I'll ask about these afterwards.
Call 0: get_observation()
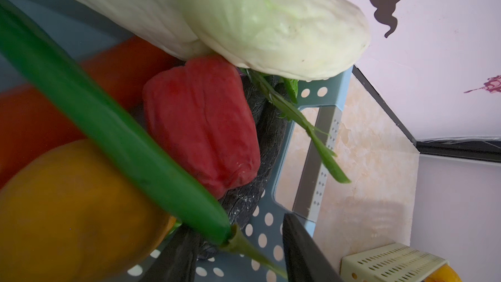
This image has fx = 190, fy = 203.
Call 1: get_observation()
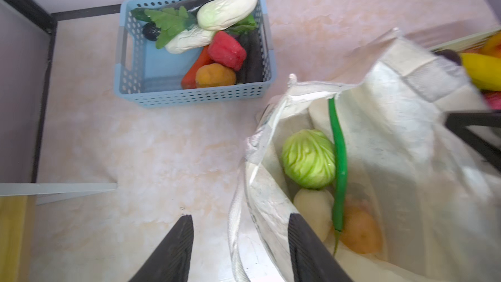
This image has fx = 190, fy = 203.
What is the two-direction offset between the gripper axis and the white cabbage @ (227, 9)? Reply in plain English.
Needs 0.6 inches to the left and 4.1 inches up to point at the white cabbage @ (227, 9).
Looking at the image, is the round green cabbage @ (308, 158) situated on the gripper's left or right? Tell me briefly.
The answer is right.
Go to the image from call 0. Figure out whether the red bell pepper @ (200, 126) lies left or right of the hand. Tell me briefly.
From what I can see, left.
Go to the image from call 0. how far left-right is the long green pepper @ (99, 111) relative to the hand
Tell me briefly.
It's 1.9 inches to the left.
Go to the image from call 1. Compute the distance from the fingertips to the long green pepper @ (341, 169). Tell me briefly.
Around 10.2 inches, I'd say.
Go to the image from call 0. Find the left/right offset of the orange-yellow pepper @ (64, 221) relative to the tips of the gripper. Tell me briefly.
Approximately 2.3 inches to the left.
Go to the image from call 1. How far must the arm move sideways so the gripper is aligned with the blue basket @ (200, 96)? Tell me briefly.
Maybe 2.8 inches to the left.
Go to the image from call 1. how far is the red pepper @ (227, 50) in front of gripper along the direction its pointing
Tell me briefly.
Roughly 12.5 inches.
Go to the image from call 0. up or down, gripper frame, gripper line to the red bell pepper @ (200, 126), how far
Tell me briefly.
I'd say 1.7 inches up.
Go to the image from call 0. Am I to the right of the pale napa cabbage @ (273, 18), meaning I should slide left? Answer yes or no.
no
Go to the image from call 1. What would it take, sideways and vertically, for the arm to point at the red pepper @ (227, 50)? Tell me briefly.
Go 0.7 inches to the left and 1.5 inches up.
